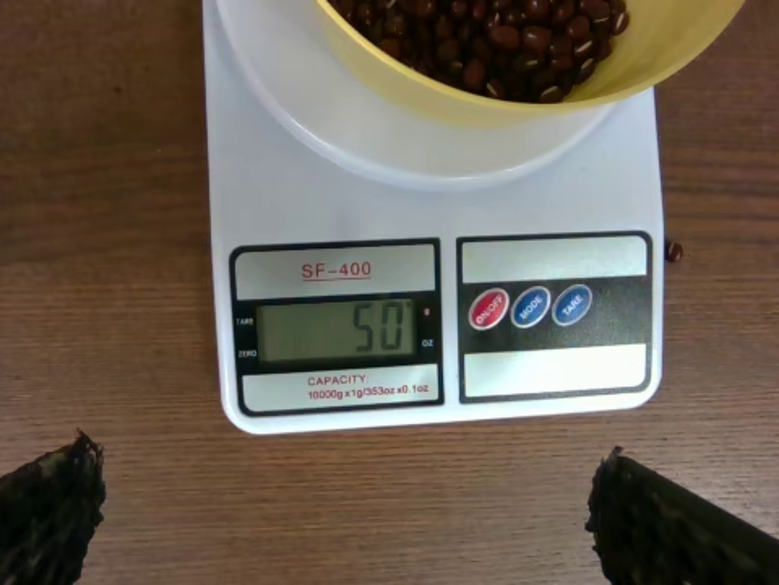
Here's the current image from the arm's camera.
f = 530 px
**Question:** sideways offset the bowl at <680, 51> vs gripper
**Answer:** 7.4 centimetres right to line up with the bowl at <680, 51>.

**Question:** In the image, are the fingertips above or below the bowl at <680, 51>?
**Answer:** In the image, the fingertips are below the bowl at <680, 51>.

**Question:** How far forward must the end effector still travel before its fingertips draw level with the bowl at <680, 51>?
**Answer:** Around 5.9 centimetres to go.

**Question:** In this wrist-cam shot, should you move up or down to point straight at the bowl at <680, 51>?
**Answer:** Needs to go up.

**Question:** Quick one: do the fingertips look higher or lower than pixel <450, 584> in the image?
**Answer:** In the image, the fingertips appear higher than pixel <450, 584>.

